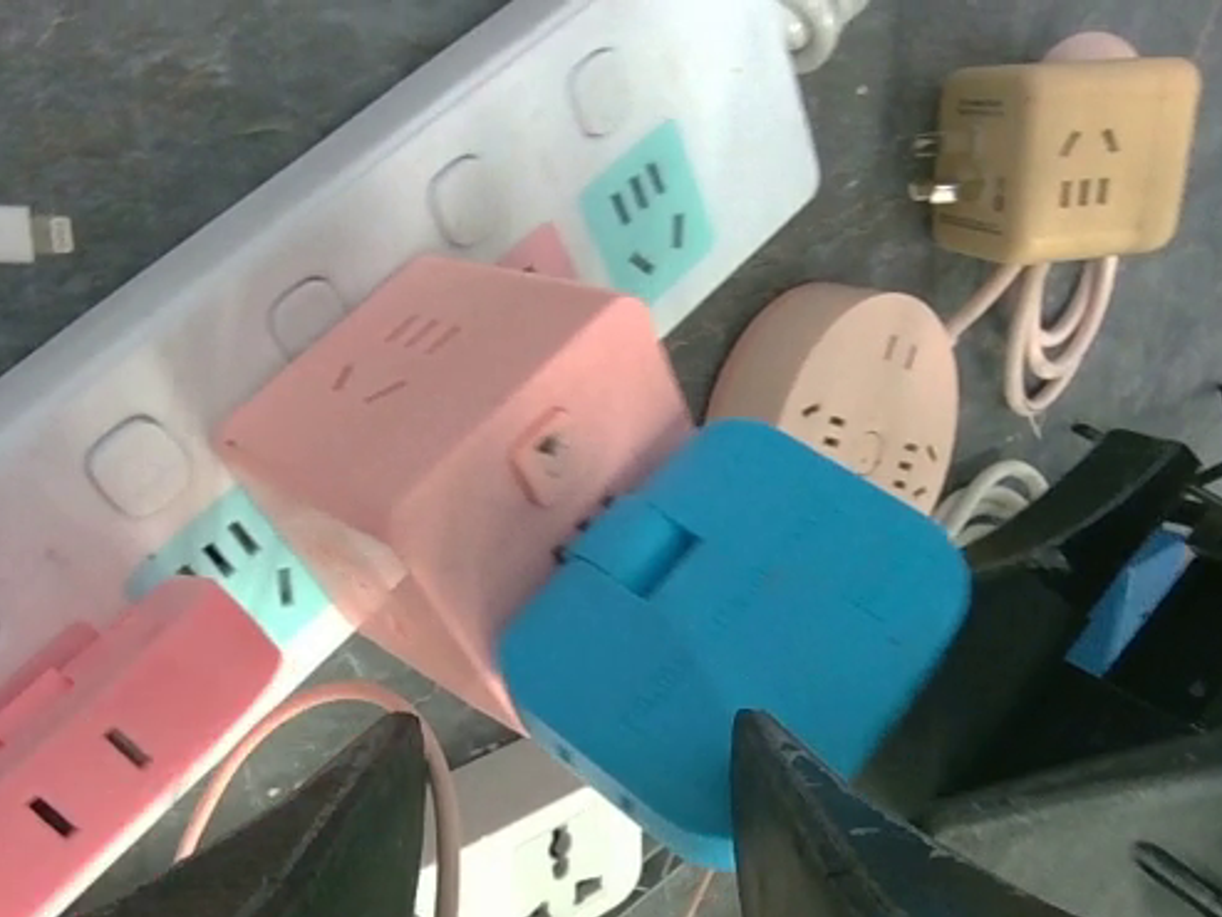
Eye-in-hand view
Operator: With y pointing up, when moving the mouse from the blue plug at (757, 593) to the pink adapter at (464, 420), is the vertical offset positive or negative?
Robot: positive
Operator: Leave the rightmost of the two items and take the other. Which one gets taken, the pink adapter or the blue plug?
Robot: the pink adapter
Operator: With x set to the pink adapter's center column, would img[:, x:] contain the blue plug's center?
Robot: yes
